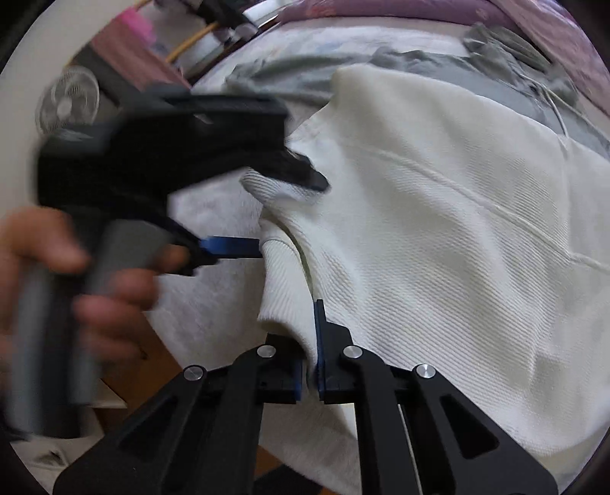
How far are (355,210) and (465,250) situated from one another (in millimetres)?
91

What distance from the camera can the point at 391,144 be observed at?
7.30 inches

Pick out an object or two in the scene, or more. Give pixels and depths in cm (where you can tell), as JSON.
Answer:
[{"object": "cream knit sweater", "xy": [439, 244], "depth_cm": 14.9}, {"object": "white fan", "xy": [73, 103]}, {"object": "grey garment", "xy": [419, 65]}]

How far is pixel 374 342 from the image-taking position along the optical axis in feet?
0.442

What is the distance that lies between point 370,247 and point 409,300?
0.049 metres

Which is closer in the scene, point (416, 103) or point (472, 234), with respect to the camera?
point (472, 234)

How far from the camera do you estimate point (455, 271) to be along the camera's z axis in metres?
0.139

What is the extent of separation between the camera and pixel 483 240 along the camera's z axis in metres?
0.135

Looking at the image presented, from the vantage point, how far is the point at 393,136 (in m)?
0.186

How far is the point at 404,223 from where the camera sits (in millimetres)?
166

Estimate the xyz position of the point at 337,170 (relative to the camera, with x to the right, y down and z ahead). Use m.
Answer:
(0.030, -0.068, 0.198)

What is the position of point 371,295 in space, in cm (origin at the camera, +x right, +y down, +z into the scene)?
(4.6, 3.2, 15.1)

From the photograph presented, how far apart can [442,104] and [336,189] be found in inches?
6.04

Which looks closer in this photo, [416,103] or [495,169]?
[495,169]

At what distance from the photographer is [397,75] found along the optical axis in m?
0.195

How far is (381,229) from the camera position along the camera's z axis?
17.2cm

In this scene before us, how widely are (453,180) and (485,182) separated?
0.033 meters
